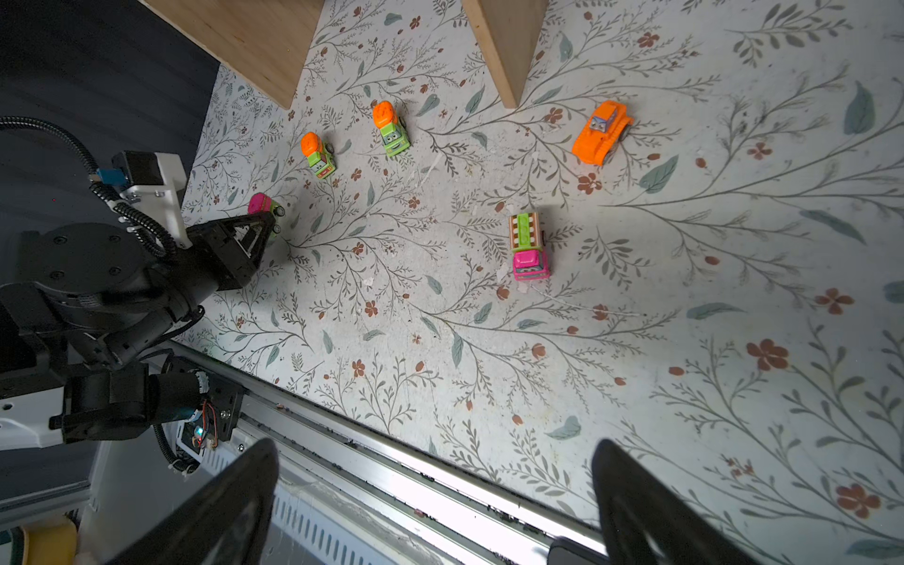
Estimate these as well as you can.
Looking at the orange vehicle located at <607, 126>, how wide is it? 2.9 cm
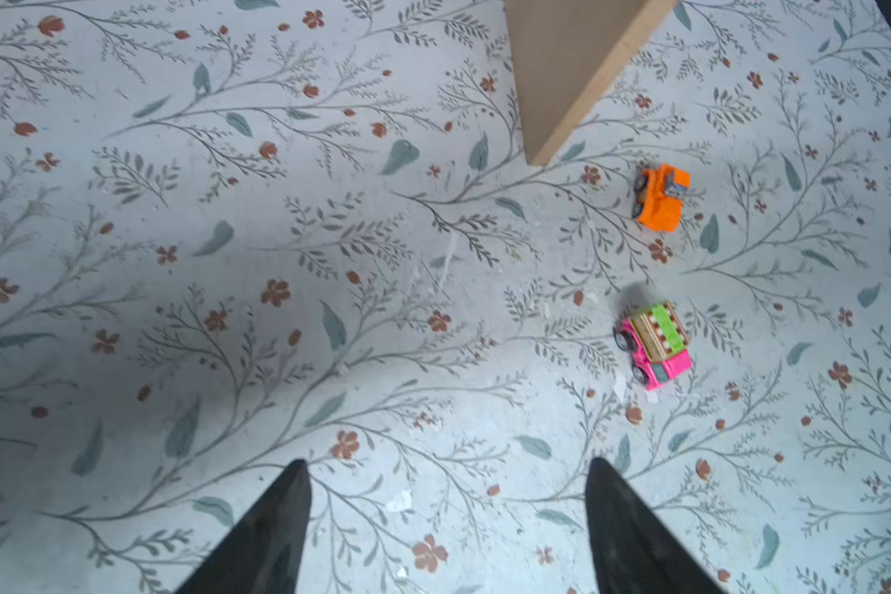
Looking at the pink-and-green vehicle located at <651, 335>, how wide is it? 3.7 cm
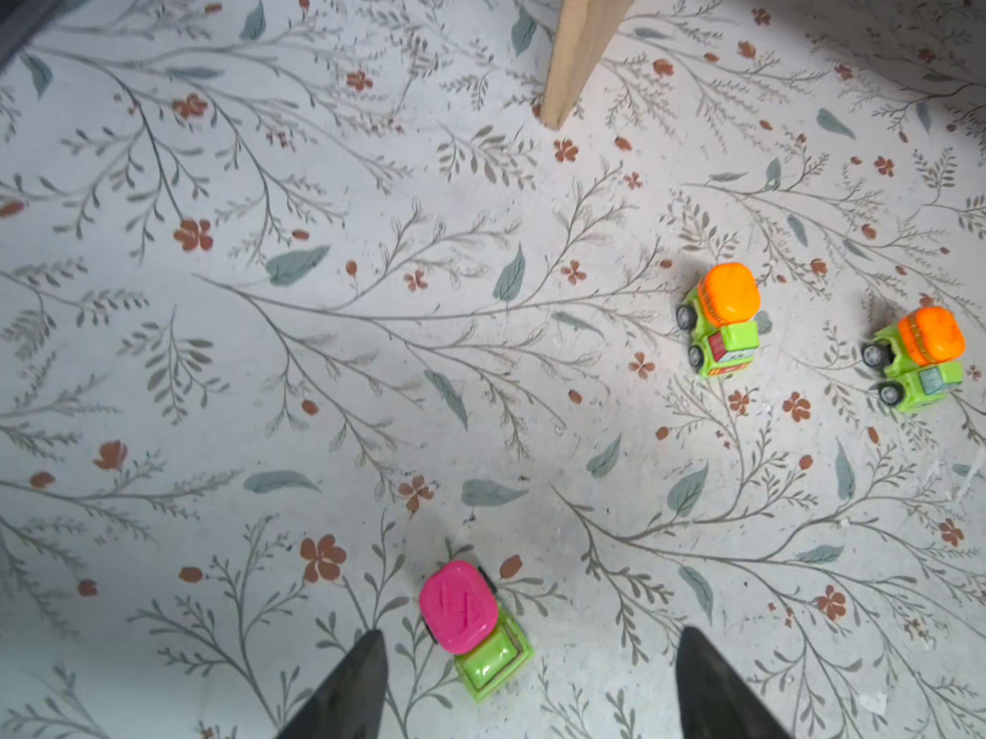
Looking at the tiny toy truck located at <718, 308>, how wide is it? 4.1 cm
